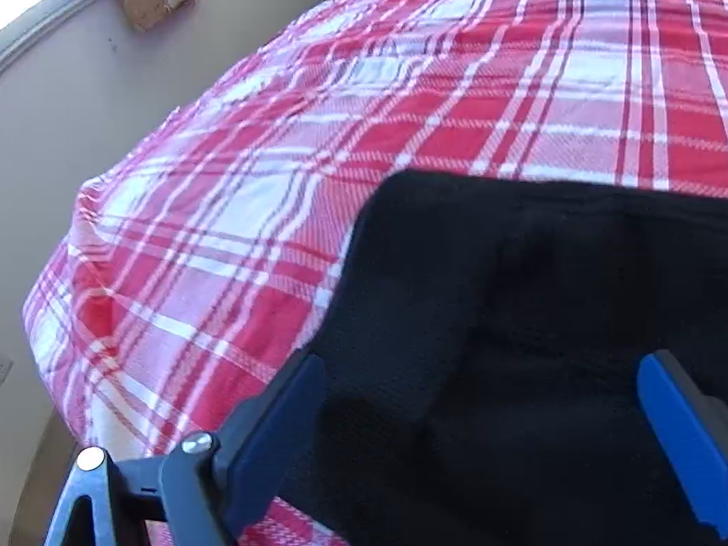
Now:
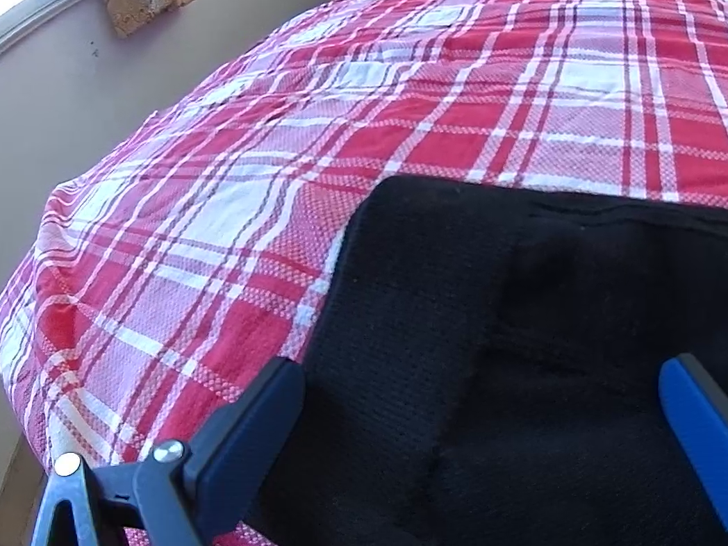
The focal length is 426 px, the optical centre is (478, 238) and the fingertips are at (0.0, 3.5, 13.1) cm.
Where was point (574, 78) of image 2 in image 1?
[577, 70]
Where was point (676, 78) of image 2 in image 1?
[678, 69]
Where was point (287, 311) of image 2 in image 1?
[308, 295]
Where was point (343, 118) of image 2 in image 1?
[358, 114]
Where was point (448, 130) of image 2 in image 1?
[456, 124]
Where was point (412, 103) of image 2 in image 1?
[423, 97]
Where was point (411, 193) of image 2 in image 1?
[411, 191]
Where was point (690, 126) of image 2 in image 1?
[687, 117]
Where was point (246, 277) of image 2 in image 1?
[271, 265]
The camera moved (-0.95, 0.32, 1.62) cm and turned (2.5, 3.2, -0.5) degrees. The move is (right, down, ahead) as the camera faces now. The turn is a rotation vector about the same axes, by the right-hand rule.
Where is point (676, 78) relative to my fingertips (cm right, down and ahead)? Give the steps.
Match in image 1: (678, 69)
Lens distortion: large, but it has little effect on this depth
Corrected for the turn = (678, 69) rotated by (-2.5, -3.2, 0.5) degrees = (648, 95)
Parallax in x = 648 - 676 = -28 px
Pixels from centre = 648 - 478 = 170 px
Depth = (focal length × move right - pixels from centre × move ahead) / parallax = (426 × (-0.95) - 170 × 1.62) / (-28) = (-404.7 - 275.4) / (-28) = -680.1 / (-28) = 24.3 cm
Right of the camera ≈ 13.0 cm
Down from the camera ≈ -10.5 cm
From the fingertips = (right, down, depth) - fingertips = (13.0, -10.5, 24.3) - (0.0, 3.5, 13.1) = (13.0, -14.0, 11.2) cm
Is that point where the fingertips would close? no
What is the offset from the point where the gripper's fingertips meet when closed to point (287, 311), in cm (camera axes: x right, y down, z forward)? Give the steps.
Match in image 1: (308, 295)
Lens distortion: too large to triangulate
Estimated depth ≈ 14.4 cm
Right of the camera ≈ -7.1 cm
Down from the camera ≈ 2.7 cm
From the fingertips = (right, down, depth) - fingertips = (-7.1, 2.7, 14.4) - (0.0, 3.5, 13.1) = (-7.1, -0.8, 1.3) cm
Is that point where the fingertips would close? no
